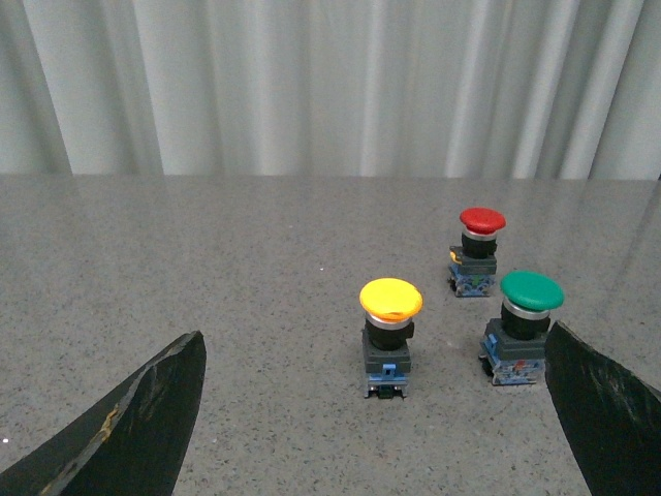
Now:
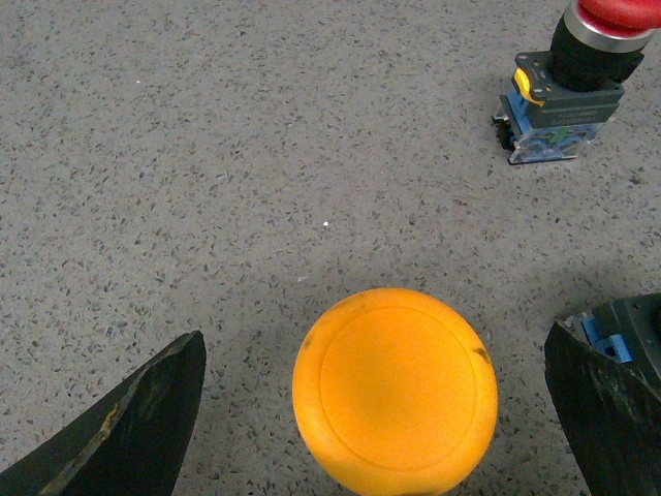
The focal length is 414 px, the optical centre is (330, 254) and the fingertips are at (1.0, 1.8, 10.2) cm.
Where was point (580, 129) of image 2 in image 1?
[485, 278]
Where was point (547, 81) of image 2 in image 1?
[463, 255]
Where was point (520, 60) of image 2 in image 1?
[452, 248]
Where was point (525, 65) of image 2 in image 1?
[454, 250]
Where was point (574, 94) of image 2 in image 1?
[475, 259]
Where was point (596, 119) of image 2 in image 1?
[488, 272]
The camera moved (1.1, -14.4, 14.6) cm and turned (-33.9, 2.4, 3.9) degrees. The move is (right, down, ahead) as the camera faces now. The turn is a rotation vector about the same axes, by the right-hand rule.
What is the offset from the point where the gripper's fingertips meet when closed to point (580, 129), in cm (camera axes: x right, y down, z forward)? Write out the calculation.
Match in image 1: (485, 278)
Lens distortion: small
With the camera's turn undone = (485, 278) rotated by (33.9, -2.4, -3.9) degrees = (481, -1)
Shift in y = -1 - 129 = -130 px
Pixels from centre = -1 - 254 = -255 px
Depth = (focal length * move down - pixels from centre * move ahead) / shift = (414 * (-14.4) - (-255) * 14.6) / (-130) = (-5961.6 - (-3723)) / (-130) = -2238.6 / (-130) = 17.2 cm
Right of the camera: about 10.6 cm
Down from the camera: about -5.2 cm
Offset = (right, down, depth) - fingertips = (10.6, -5.2, 17.2) - (1.0, 1.8, 10.2) = (9.6, -7.0, 7.0) cm
Between the fingers? no
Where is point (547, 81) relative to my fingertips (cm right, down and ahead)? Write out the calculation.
Match in image 1: (463, 255)
Lens distortion: small
With the camera's turn undone = (463, 255) rotated by (33.9, -2.4, -3.9) degrees = (459, -32)
Shift in y = -32 - 81 = -113 px
Pixels from centre = -32 - 254 = -286 px
Depth = (focal length * move down - pixels from centre * move ahead) / shift = (414 * (-14.4) - (-286) * 14.6) / (-113) = (-5961.6 - (-4175.6)) / (-113) = -1786 / (-113) = 15.8 cm
Right of the camera: about 8.4 cm
Down from the camera: about -6.7 cm
Offset = (right, down, depth) - fingertips = (8.4, -6.7, 15.8) - (1.0, 1.8, 10.2) = (7.4, -8.5, 5.6) cm
Between the fingers? no
